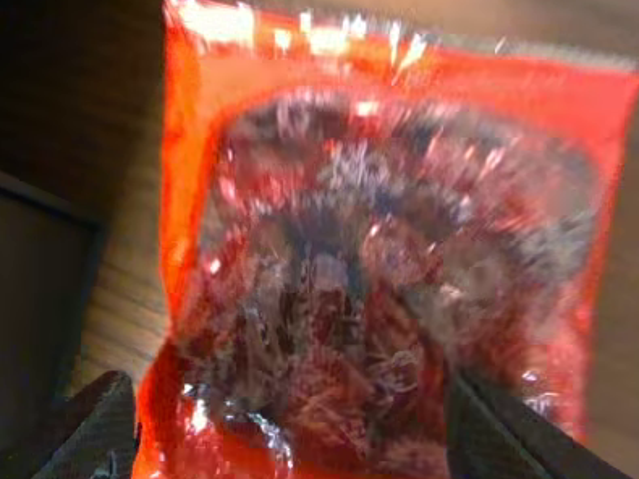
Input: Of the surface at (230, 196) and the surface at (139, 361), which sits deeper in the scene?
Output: The surface at (139, 361).
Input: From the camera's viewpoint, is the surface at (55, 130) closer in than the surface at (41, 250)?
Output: No.
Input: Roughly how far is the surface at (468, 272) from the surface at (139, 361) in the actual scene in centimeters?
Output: 8.6 cm.
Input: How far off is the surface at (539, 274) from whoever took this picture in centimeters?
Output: 10.7 cm.
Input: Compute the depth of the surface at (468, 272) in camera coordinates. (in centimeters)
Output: 10.6 cm.
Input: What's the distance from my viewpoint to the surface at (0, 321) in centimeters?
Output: 11.1 cm.
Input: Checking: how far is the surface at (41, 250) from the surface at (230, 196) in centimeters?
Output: 5.2 cm.
